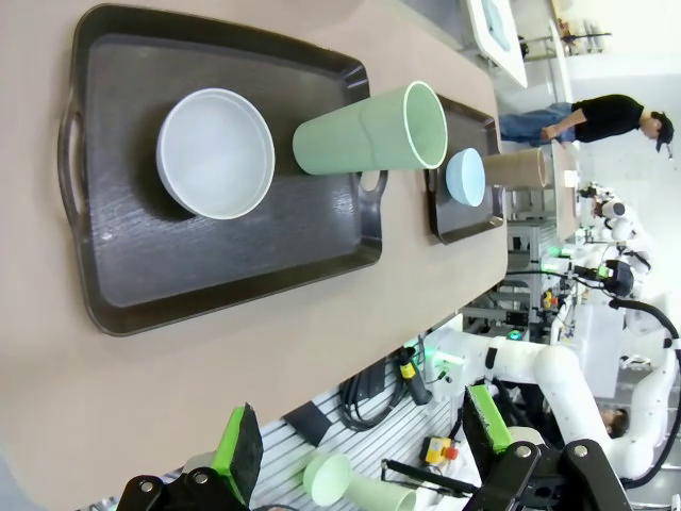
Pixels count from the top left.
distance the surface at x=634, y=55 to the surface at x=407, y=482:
406.1 cm.
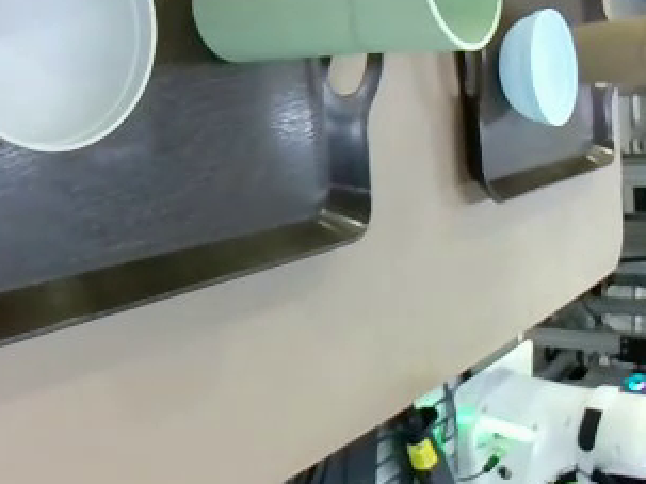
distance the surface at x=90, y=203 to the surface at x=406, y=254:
34.2 cm.
